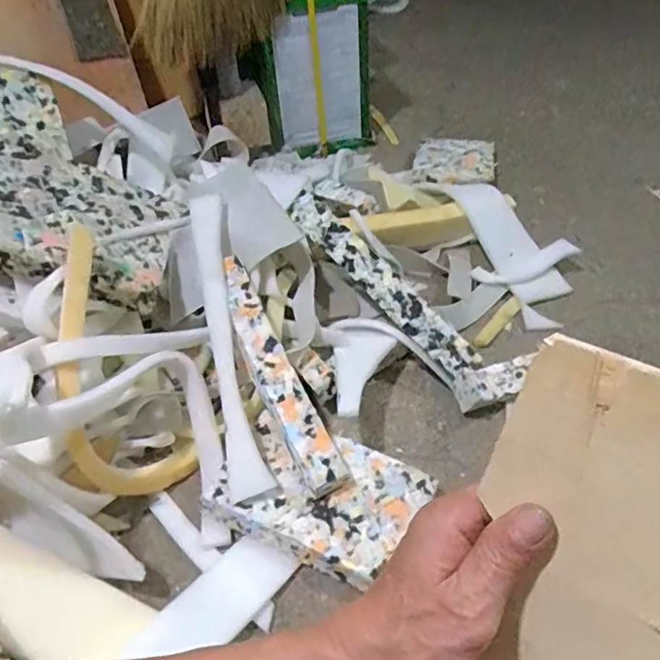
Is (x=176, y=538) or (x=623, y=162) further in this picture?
(x=623, y=162)

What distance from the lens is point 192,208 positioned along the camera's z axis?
740 mm

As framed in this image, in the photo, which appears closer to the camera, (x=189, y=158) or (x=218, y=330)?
(x=218, y=330)

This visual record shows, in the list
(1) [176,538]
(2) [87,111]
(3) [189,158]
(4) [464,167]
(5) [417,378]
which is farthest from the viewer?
(4) [464,167]

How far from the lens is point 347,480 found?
606 mm

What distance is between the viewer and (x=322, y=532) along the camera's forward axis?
0.57 metres

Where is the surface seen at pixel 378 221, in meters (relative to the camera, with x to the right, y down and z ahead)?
(0.077, -0.173, 0.913)

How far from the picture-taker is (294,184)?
83.5 cm

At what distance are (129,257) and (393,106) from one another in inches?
40.75

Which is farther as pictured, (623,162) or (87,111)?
(623,162)

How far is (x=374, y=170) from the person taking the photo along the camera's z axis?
115.8 cm

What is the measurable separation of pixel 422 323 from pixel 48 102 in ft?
1.89

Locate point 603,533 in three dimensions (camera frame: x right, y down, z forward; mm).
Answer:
(122, 91, 256)

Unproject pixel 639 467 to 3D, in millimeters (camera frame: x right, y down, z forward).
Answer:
(130, 58, 240)

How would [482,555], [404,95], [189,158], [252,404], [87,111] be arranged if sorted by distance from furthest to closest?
[404,95] → [189,158] → [87,111] → [252,404] → [482,555]

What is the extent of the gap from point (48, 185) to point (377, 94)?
3.419 feet

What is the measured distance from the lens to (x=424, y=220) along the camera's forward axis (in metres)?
0.93

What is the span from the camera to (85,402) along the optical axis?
53.3 cm

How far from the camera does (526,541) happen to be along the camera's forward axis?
25.6cm

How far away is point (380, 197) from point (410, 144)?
0.46 meters

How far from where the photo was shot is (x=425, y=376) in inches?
30.80

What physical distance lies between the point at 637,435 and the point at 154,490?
1.796 ft

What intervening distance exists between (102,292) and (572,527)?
21.14 inches
